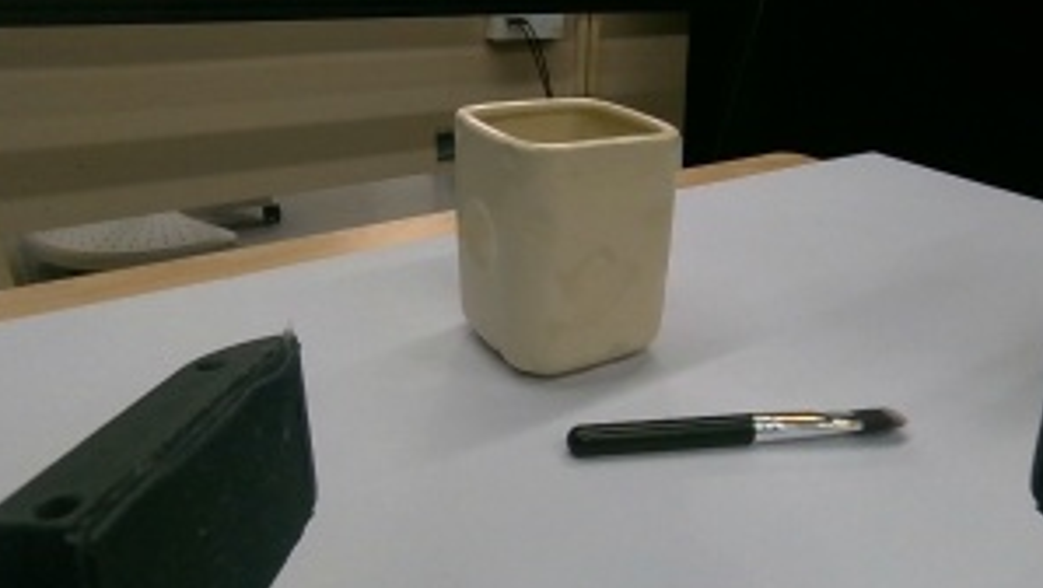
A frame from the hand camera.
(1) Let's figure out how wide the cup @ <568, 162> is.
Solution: 9.5 cm
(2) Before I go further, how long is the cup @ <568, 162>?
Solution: 13.3 cm
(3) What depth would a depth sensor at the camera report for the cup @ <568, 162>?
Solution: 29.7 cm
